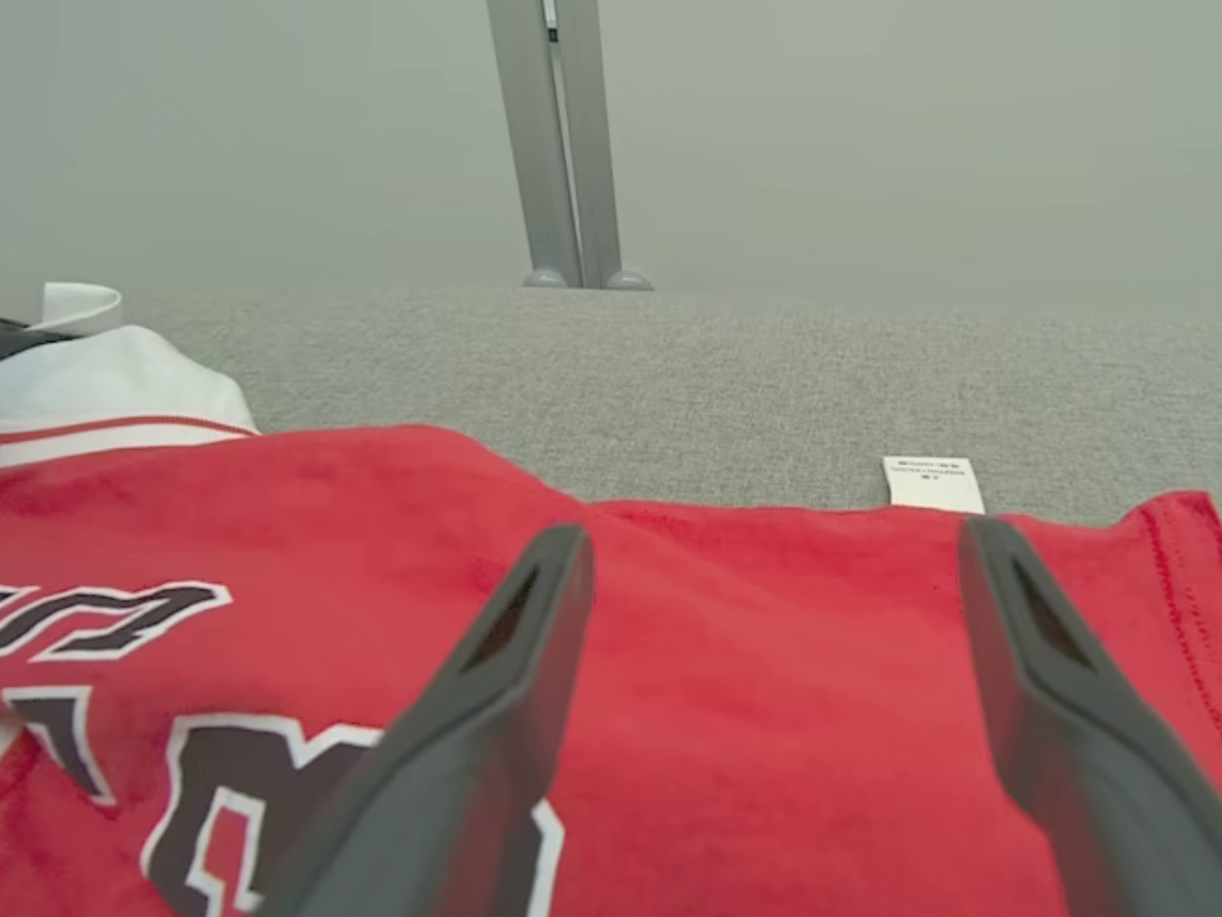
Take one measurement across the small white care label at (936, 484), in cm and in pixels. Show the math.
True span ≈ 2.6 cm
Endpoints: (888, 482), (979, 486)
Apparent span = √((979 - 888)² + (486 - 482)²) = 91 px
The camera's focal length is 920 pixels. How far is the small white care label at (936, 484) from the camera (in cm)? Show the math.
Depth = focal length × true span / apparent span = 920 × 2.6 / 91 = 26.3 cm
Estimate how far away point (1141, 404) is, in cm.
31.0
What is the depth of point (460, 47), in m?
0.644
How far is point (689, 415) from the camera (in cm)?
30.0
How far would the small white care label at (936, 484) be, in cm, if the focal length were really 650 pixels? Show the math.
Depth = focal length × true span / apparent span = 650 × 2.6 / 91 = 18.6 cm
